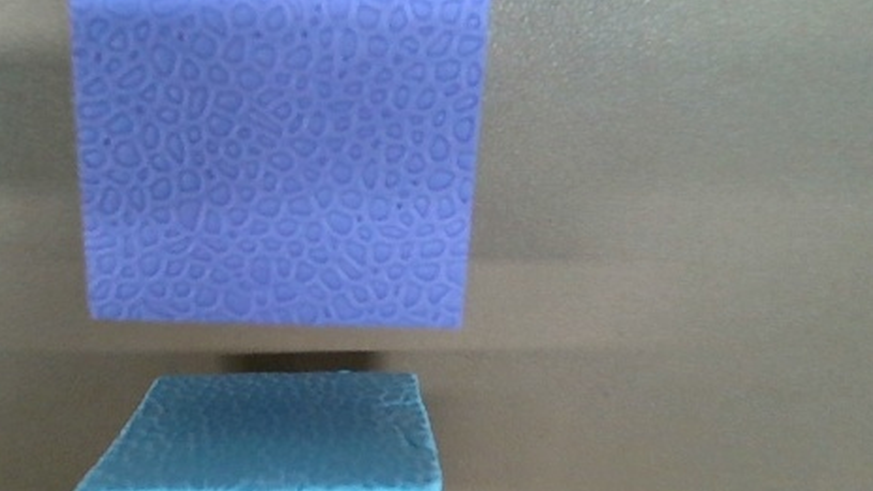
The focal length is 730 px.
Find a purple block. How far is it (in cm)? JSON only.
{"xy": [281, 78], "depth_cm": 10.5}
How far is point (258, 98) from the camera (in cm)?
10.6
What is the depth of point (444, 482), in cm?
19.2
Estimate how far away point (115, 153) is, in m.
0.11
